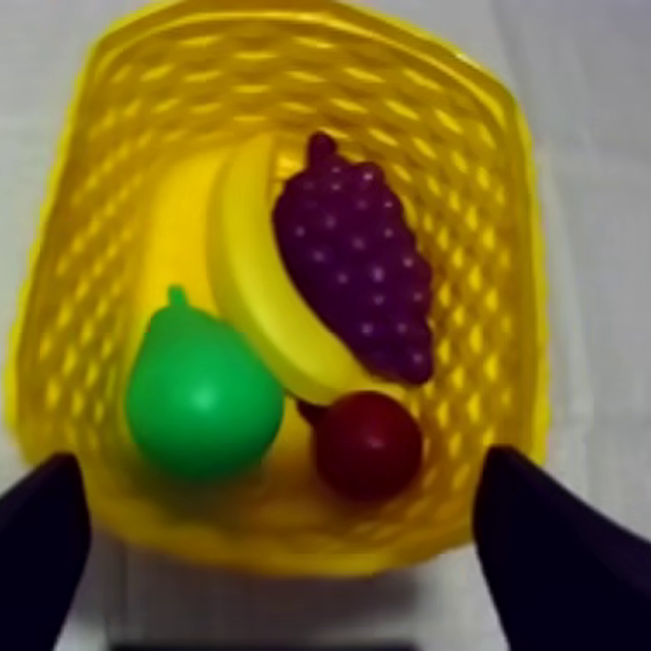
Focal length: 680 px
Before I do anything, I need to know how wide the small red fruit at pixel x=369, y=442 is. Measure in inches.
About 1.7 in
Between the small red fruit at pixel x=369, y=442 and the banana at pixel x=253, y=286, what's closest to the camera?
The small red fruit
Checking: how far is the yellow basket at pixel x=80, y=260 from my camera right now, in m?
About 0.244 m
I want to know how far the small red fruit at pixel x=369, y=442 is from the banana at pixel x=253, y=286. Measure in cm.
About 8.8 cm
